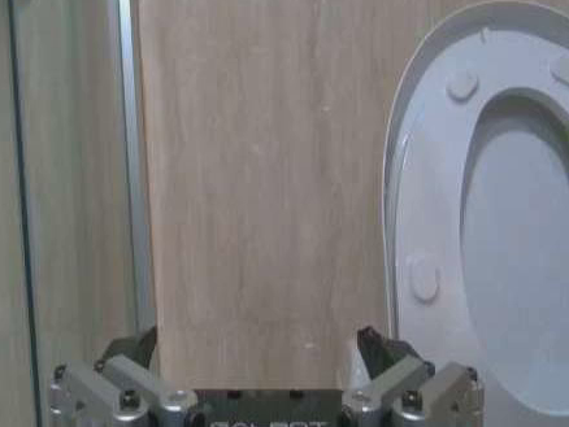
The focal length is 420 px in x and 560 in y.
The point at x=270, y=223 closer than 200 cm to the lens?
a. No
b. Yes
b
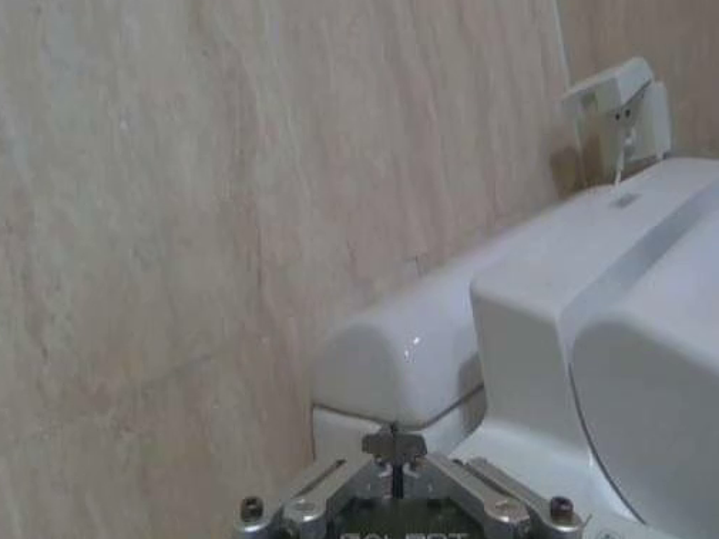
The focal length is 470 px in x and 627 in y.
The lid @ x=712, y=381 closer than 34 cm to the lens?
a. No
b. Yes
b
